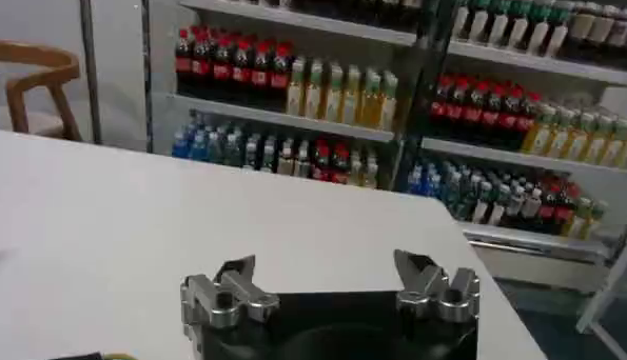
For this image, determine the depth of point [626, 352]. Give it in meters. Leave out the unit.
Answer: 1.38
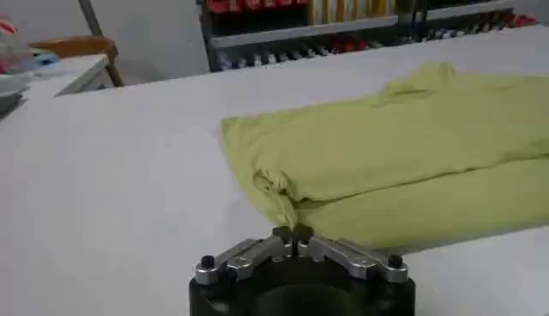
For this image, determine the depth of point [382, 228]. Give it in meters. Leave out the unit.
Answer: 0.24
